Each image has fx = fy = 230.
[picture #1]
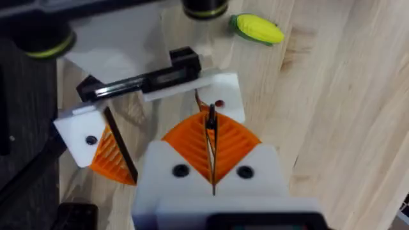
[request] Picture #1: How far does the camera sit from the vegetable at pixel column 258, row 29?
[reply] It's about 346 millimeters away.
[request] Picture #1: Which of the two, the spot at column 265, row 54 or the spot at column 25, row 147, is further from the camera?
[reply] I think the spot at column 25, row 147.
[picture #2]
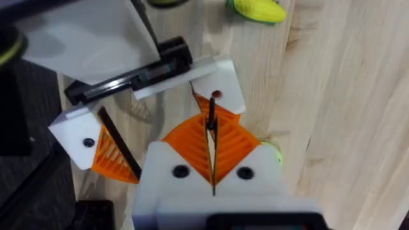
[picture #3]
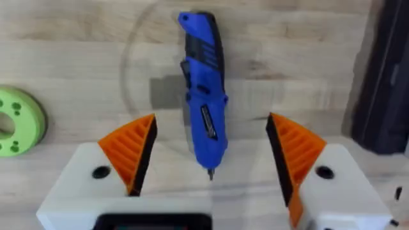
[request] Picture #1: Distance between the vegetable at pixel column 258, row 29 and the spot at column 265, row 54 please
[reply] Best guess: 56 millimeters.
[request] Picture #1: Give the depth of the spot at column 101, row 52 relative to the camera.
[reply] Approximately 129 millimeters.
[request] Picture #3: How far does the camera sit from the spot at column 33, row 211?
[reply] Close to 343 millimeters.
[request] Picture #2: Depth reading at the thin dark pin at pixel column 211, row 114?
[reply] I'd estimate 188 millimeters.
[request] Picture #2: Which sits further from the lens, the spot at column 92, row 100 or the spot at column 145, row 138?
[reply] The spot at column 145, row 138 sits farther back.
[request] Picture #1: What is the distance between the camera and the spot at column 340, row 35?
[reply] Depth: 395 millimeters.
